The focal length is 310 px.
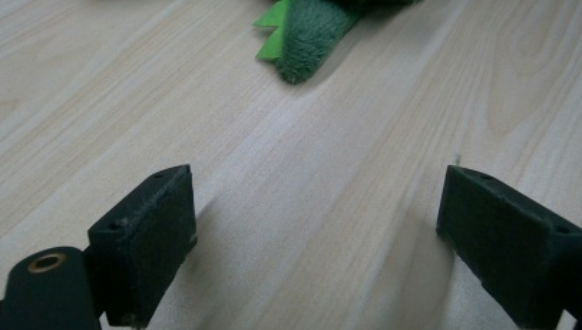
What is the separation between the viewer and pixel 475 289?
9.6cm

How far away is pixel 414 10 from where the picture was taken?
156 millimetres

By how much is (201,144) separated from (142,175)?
0.024 metres

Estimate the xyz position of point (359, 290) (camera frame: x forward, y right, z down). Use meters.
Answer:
(0.095, 0.021, 0.038)

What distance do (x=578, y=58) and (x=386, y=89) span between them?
0.302 ft

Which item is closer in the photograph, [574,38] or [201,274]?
[201,274]

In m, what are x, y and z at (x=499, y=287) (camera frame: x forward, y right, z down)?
(0.070, 0.047, 0.028)

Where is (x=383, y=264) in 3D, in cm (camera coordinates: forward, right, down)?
(9.9, 2.9, 3.2)

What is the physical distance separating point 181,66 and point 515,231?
0.133 meters

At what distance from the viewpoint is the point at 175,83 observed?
13.3 cm

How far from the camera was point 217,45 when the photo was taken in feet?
0.471

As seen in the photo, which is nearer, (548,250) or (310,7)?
(548,250)

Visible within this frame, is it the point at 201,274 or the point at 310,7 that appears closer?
the point at 201,274

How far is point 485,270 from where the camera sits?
74 millimetres

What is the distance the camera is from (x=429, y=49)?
14.3 centimetres

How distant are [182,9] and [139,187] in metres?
0.119

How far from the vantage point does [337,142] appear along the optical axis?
0.120 meters

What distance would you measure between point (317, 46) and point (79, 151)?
10.3 cm

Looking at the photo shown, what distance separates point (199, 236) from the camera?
0.337ft

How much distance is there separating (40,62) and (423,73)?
0.560 feet

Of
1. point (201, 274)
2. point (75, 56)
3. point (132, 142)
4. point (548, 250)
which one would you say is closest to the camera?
point (548, 250)

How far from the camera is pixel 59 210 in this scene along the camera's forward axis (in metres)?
0.106

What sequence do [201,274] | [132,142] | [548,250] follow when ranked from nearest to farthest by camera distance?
[548,250] < [201,274] < [132,142]
